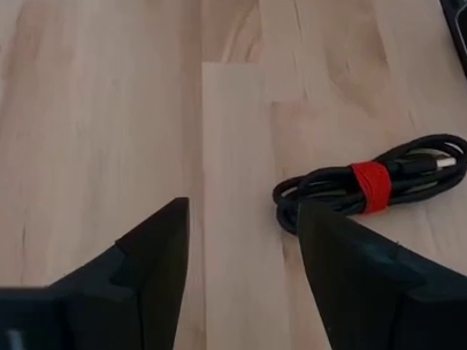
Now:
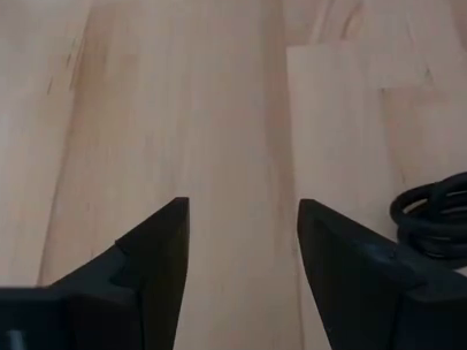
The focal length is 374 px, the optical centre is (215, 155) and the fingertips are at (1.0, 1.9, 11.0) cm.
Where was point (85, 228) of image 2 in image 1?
[16, 209]
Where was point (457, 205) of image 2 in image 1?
[316, 192]
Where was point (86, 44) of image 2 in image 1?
[18, 37]
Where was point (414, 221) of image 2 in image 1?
[288, 202]
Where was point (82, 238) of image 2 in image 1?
[13, 218]
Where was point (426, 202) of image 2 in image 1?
[296, 189]
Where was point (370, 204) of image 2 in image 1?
[257, 192]
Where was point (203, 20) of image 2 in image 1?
[131, 29]
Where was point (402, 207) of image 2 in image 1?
[280, 192]
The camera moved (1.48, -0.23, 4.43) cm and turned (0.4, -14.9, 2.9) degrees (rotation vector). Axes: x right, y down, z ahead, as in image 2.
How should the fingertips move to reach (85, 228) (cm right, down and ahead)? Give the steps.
In image 1: (16, 209)
Lens distortion: small
With the camera's turn undone = (16, 209) rotated by (-0.4, 14.9, -2.9) degrees = (130, 213)
Shift in x = 130 - 85 = 45 px
Pixels from centre = 130 - 215 = -85 px
Depth = (focal length * move right - pixels from centre * move ahead) / shift = (374 * 1.48 - (-85) * 4.43) / 45 = (553.52 - (-376.55)) / 45 = 930.07 / 45 = 20.7 cm
Right of the camera = (x - centre x) * depth / focal length = (85 - 215) * 20.7 / 374 = -7.2 cm
Down from the camera = (y - centre y) * depth / focal length = (228 - 155) * 20.7 / 374 = 4.0 cm
Offset = (right, down, depth) - fingertips = (-7.2, 4.0, 20.7) - (1.0, 1.9, 11.0) = (-8.2, 2.1, 9.7) cm
Would the fingertips close on that exact spot? no
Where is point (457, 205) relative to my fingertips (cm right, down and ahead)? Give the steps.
In image 1: (316, 192)
Lens distortion: small, but the shift is too small to rely on once the turn is undone
Estimated depth ≈ 15.4 cm
Right of the camera = (x - centre x) * depth / focal length = (457 - 215) * 15.4 / 374 = 10.0 cm
Down from the camera = (y - centre y) * depth / focal length = (205 - 155) * 15.4 / 374 = 2.1 cm
Offset = (right, down, depth) - fingertips = (10.0, 2.1, 15.4) - (1.0, 1.9, 11.0) = (9.0, 0.2, 4.4) cm
Would the fingertips close on that exact spot? no
